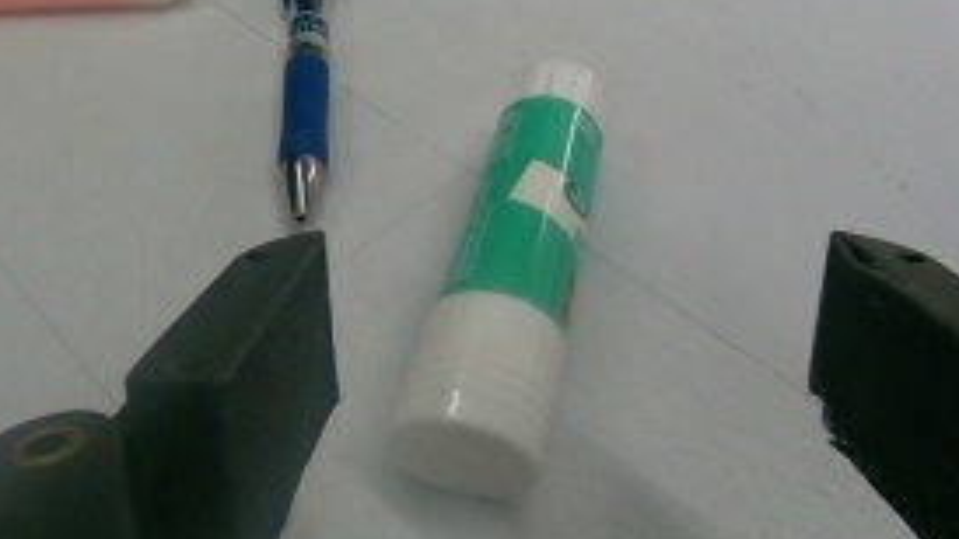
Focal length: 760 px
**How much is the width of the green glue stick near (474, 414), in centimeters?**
Approximately 2.2 centimeters

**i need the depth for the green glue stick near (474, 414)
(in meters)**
Approximately 0.116 meters

